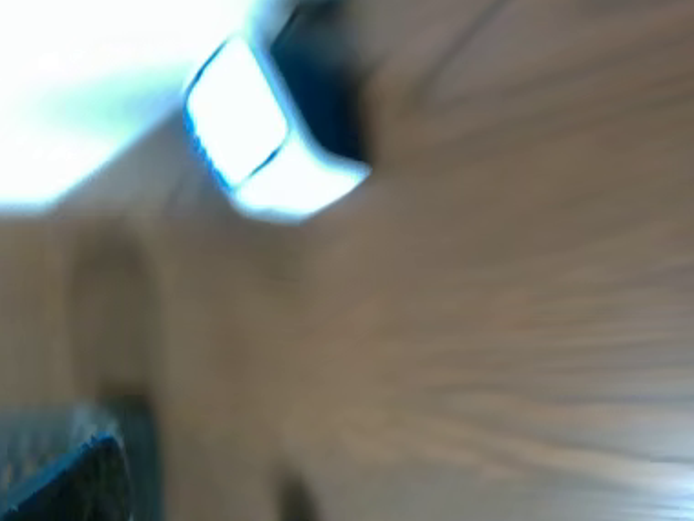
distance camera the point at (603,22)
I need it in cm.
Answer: 28.9 centimetres
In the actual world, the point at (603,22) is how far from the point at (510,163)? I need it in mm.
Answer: 89 millimetres
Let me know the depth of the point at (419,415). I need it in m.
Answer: 0.410 metres
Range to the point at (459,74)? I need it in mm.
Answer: 364 millimetres
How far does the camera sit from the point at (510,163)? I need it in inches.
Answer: 13.3 inches
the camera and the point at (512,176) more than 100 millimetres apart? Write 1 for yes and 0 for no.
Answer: 1
